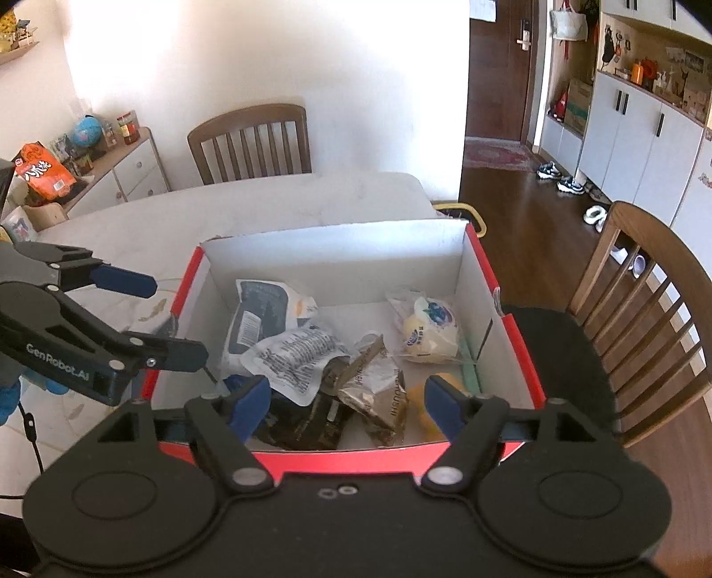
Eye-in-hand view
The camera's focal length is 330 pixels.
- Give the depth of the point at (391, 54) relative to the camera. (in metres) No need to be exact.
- 0.92 metres
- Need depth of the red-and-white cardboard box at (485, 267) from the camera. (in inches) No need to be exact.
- 11 inches
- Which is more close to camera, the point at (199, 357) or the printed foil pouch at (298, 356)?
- the point at (199, 357)
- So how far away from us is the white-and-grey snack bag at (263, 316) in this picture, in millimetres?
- 307 millimetres
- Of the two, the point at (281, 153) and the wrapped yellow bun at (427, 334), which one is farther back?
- the point at (281, 153)
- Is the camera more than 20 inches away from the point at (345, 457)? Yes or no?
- no
